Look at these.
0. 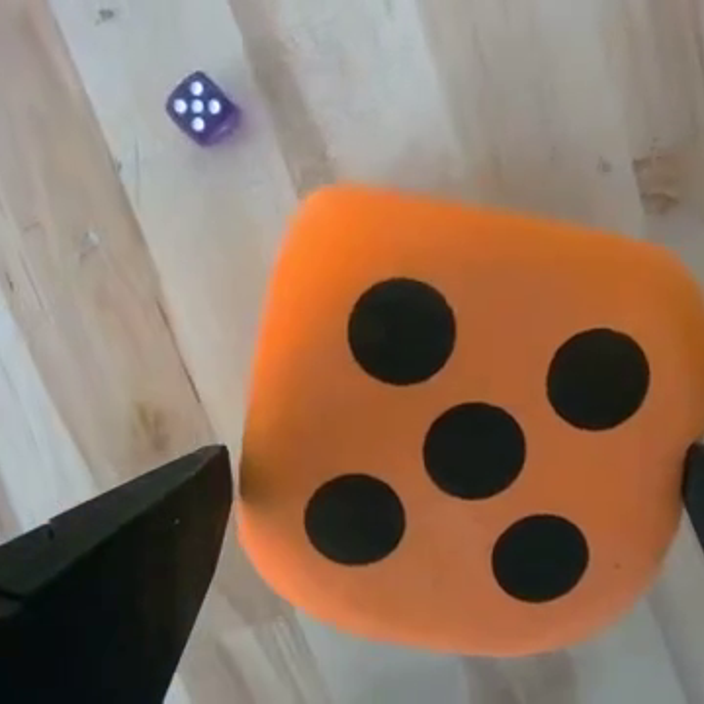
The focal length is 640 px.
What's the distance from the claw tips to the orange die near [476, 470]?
0.5 inches
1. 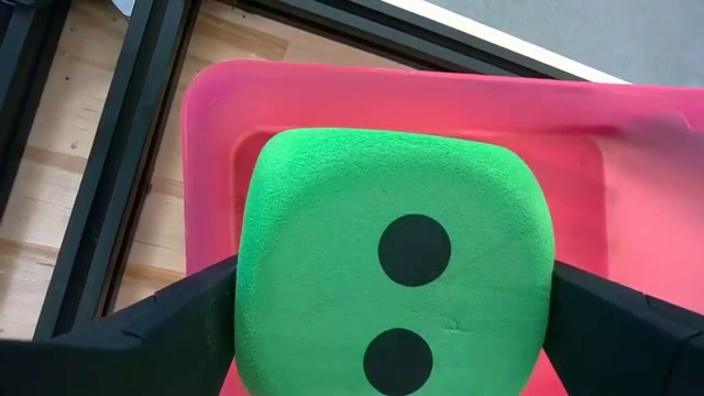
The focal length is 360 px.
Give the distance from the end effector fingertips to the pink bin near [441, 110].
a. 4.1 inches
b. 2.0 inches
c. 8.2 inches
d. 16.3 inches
a.
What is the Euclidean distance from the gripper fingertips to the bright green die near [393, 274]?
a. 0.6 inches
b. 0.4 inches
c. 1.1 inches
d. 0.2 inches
c.
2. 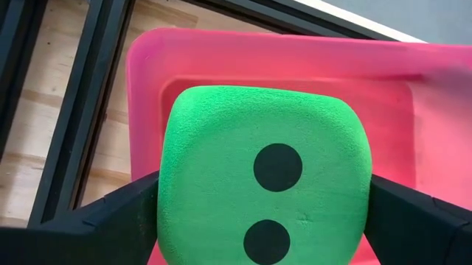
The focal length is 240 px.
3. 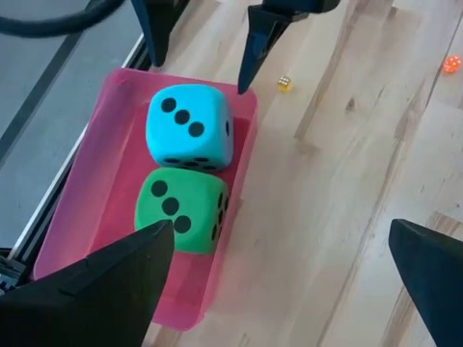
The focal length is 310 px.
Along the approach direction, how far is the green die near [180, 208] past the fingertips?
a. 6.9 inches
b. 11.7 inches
a.
